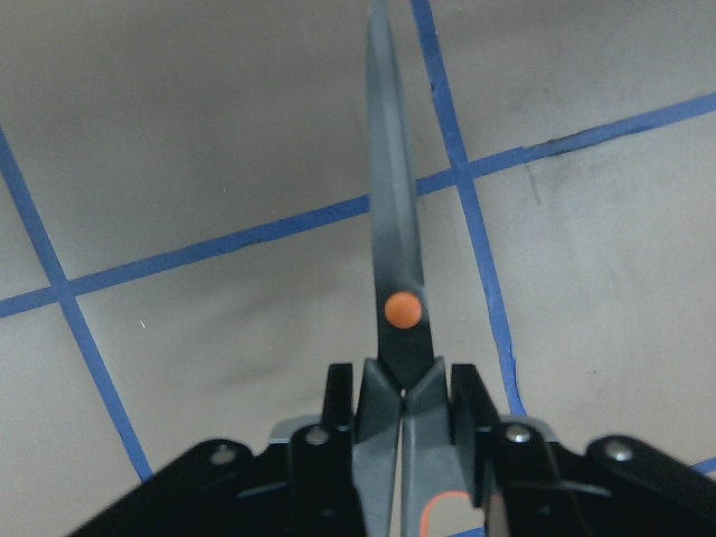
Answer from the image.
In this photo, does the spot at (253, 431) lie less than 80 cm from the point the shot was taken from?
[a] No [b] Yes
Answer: b
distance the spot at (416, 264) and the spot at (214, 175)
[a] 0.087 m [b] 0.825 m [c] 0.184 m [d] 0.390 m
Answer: c
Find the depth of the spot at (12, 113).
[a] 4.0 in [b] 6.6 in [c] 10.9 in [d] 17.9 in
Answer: c
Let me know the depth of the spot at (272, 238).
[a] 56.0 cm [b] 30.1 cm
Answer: b
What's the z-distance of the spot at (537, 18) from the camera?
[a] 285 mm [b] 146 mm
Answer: a
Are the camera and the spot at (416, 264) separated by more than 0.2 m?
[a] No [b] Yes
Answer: a
